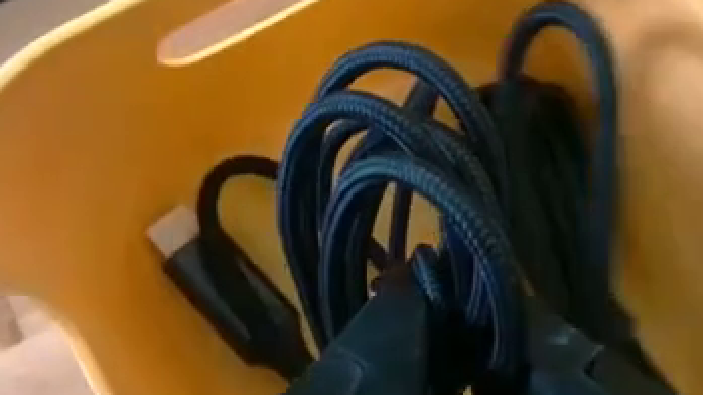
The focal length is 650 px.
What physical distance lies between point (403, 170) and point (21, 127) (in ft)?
0.267

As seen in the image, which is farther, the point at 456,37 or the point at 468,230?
the point at 456,37

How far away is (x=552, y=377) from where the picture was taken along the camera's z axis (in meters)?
0.067

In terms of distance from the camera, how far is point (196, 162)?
18.5 cm

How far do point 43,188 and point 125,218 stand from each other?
3.2cm

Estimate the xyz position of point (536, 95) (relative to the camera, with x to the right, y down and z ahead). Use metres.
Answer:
(0.048, -0.027, 0.167)

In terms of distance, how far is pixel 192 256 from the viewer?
18.7cm

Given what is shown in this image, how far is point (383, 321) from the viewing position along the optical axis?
0.084m

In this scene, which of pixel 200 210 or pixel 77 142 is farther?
pixel 200 210

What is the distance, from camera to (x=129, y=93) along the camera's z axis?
14.9cm

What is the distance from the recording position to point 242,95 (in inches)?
6.72

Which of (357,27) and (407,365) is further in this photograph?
(357,27)

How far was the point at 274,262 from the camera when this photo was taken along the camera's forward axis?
0.624ft

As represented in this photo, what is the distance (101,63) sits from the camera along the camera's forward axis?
13.6 cm

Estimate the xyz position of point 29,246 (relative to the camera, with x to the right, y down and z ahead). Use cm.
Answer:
(-7.0, 1.1, 14.5)

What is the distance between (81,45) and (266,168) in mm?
71

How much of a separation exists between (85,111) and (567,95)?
0.385ft

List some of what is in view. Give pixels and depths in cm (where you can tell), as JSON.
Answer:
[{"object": "coiled black cable", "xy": [424, 196]}, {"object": "plug", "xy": [176, 240], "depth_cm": 18.8}, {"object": "bin", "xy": [41, 134], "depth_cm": 13.9}]
